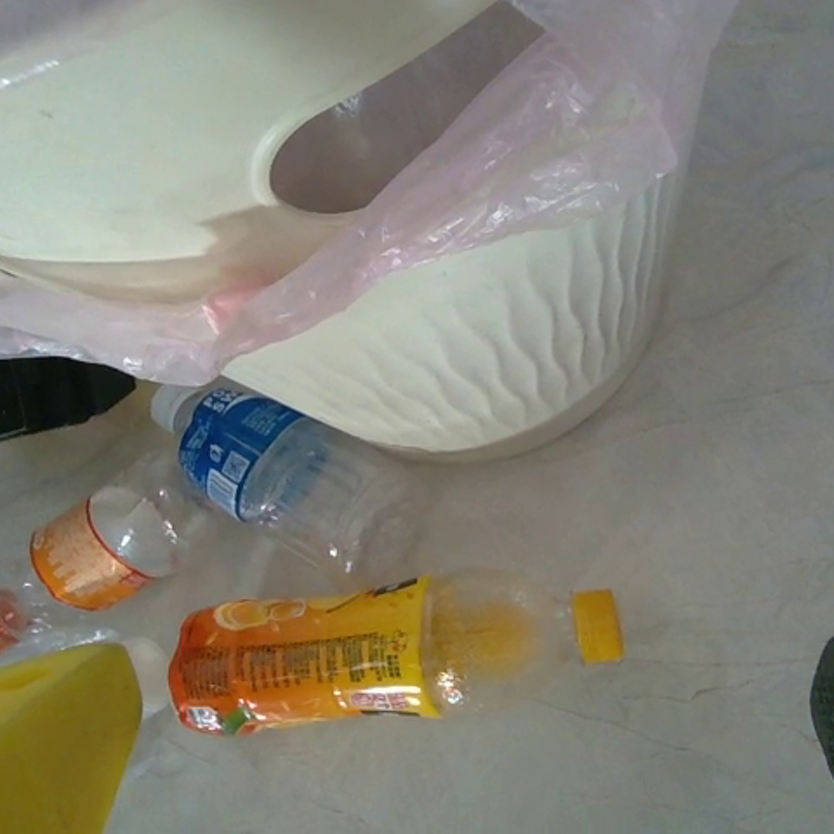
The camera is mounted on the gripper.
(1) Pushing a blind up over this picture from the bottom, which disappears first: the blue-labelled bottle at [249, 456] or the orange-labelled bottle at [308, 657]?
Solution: The orange-labelled bottle
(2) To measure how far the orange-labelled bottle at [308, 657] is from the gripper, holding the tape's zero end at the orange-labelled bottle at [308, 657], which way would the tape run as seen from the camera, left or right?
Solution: Right
